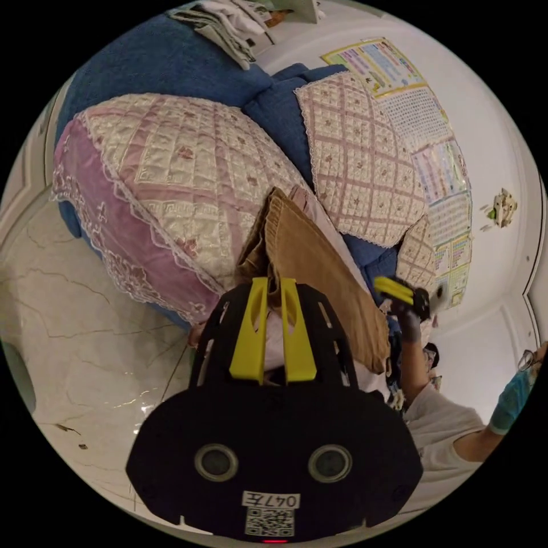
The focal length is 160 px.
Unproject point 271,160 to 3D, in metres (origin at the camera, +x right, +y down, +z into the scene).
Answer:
(-0.036, -0.679, 0.774)

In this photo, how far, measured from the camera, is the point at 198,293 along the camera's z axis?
1.197 feet

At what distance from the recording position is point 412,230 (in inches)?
53.57

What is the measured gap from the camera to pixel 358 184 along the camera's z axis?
41.14 inches

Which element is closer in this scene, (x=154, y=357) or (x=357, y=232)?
(x=154, y=357)

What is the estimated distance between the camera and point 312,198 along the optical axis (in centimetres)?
97.9

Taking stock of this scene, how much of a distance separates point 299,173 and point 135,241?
1186mm

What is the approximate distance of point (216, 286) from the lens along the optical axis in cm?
36.0

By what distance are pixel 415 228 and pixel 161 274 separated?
7.084 feet

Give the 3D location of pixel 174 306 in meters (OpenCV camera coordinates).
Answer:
(-0.292, 0.078, 0.395)

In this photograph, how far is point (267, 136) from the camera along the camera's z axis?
0.874m

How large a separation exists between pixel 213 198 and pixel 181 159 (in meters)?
0.155

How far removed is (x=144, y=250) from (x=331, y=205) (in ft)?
4.141

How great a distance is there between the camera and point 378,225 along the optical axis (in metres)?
1.247

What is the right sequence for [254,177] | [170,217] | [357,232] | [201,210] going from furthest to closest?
[357,232], [254,177], [201,210], [170,217]

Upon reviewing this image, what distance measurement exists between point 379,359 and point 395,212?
4.411ft

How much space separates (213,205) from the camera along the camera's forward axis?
37.7cm

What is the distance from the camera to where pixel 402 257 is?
150.8 centimetres

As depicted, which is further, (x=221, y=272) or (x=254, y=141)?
(x=254, y=141)

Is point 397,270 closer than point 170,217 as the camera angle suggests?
No

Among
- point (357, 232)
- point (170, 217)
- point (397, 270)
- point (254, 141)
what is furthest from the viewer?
point (397, 270)

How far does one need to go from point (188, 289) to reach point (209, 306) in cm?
7.1

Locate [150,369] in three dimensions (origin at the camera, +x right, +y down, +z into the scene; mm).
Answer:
(-876, 627, 793)
